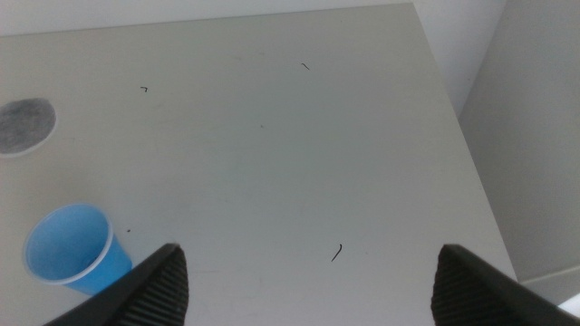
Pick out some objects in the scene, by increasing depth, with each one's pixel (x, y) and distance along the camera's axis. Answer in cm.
1. blue plastic cup: [75, 246]; 38.0 cm
2. round gray coaster: [25, 124]; 51.1 cm

